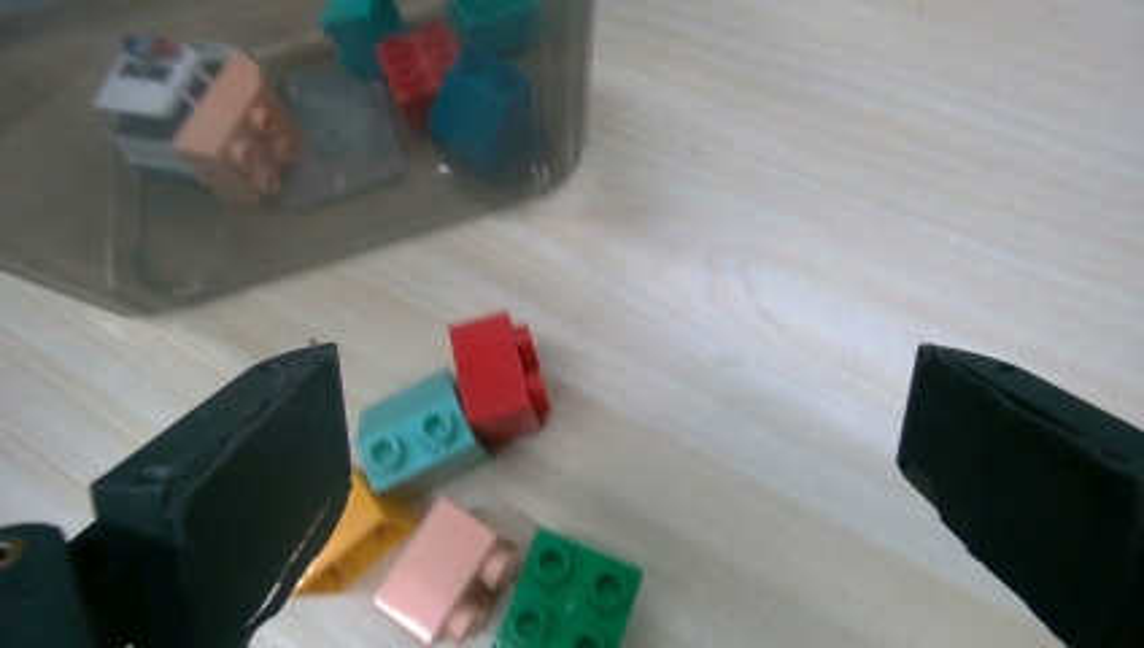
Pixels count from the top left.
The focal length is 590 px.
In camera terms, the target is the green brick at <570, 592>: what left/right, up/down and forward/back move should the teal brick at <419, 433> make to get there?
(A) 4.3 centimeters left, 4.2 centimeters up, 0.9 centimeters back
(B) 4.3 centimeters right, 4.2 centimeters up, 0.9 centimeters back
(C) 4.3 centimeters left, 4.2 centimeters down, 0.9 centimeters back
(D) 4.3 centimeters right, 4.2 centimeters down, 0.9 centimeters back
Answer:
D
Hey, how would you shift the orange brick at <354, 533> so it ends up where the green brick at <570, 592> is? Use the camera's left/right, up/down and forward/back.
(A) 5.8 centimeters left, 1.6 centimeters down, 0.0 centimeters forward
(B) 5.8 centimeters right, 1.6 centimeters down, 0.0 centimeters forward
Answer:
B
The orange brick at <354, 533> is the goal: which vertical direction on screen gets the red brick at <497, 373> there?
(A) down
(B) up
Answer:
A
